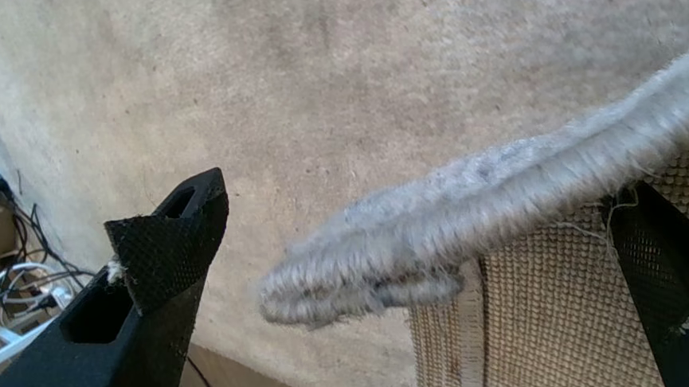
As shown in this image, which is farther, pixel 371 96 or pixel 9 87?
pixel 9 87

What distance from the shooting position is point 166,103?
502 millimetres

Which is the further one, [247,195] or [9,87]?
[9,87]

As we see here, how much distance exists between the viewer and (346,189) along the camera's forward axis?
38.9 cm

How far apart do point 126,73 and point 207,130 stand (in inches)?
4.76

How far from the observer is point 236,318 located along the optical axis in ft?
2.085

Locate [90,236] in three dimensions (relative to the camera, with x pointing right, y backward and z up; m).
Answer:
(-0.410, -0.849, -0.071)

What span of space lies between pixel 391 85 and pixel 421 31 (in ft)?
0.135

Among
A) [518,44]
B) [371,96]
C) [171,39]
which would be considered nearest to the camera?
[518,44]

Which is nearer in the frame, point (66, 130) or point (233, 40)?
point (233, 40)

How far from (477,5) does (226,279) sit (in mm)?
443

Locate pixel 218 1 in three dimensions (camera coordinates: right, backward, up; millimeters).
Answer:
(-92, -387, 140)

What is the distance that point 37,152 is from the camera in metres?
0.826

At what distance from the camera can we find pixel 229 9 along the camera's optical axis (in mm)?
384

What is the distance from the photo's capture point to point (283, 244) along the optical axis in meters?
0.485

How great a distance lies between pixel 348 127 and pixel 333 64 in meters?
0.044

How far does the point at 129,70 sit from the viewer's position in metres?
0.518

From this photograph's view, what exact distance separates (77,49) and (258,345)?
1.286 feet

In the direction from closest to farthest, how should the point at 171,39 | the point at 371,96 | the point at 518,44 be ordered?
the point at 518,44 → the point at 371,96 → the point at 171,39

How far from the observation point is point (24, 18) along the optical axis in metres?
0.622

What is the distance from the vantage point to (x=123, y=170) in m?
0.638

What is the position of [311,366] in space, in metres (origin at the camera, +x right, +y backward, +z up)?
(-0.036, -0.564, -0.192)

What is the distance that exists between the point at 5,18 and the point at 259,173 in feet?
1.461
